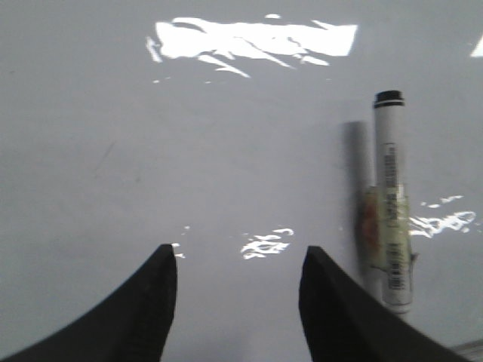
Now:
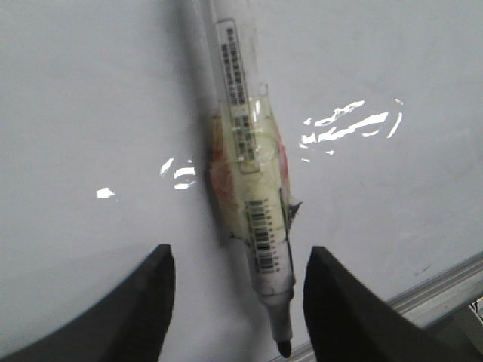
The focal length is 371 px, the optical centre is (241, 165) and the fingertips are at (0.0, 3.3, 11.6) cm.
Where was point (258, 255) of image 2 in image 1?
[391, 277]
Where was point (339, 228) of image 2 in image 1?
[440, 280]
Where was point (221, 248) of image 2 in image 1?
[361, 276]
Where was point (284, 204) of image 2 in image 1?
[409, 250]
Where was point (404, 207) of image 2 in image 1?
out of view
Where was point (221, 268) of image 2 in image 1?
[361, 286]
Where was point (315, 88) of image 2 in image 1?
[429, 183]
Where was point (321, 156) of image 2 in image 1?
[431, 228]
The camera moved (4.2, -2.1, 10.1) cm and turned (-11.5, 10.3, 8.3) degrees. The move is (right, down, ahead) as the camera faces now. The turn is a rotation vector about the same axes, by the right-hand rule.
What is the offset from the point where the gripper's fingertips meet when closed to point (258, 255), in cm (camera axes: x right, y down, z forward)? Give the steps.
Same point in image 1: (391, 277)
Lens distortion: small
With the camera's turn undone = (391, 277) rotated by (11.5, -10.3, -8.3) degrees = (322, 180)
Parallax in y = 180 − 255 = -75 px
Pixels from centre = 180 − 165 = 15 px
Depth = (focal length × move down − pixels from centre × move ahead) ÷ parallax = (371 × (-2.1) − 15 × 10.1) ÷ (-75) = (-779.1 − 151.5) ÷ (-75) = -930.6 ÷ (-75) = 12.4 cm
Right of the camera = (x − centre x) × depth ÷ focal length = (258 − 241) × 12.4 ÷ 371 = 0.6 cm
Down from the camera = (y − centre y) × depth ÷ focal length = (255 − 165) × 12.4 ÷ 371 = 3.0 cm
Offset = (right, down, depth) − fingertips = (0.6, 3.0, 12.4) − (0.0, 3.3, 11.6) = (0.6, -0.3, 0.8) cm
Between the fingers? maybe
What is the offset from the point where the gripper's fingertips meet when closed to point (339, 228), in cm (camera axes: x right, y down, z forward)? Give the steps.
Same point in image 1: (440, 280)
Lens distortion: small
With the camera's turn undone = (440, 280) rotated by (11.5, -10.3, -8.3) degrees = (364, 175)
Parallax in y = 175 − 228 = -53 px
Pixels from centre = 175 − 165 = 10 px
Depth = (focal length × move down − pixels from centre × move ahead) ÷ parallax = (371 × (-2.1) − 10 × 10.1) ÷ (-53) = (-779.1 − 101) ÷ (-53) = -880.1 ÷ (-53) = 16.6 cm
Right of the camera = (x − centre x) × depth ÷ focal length = (339 − 241) × 16.6 ÷ 371 = 4.4 cm
Down from the camera = (y − centre y) × depth ÷ focal length = (228 − 165) × 16.6 ÷ 371 = 2.8 cm
Offset = (right, down, depth) − fingertips = (4.4, 2.8, 16.6) − (0.0, 3.3, 11.6) = (4.4, -0.5, 5.0) cm
Between the fingers? no
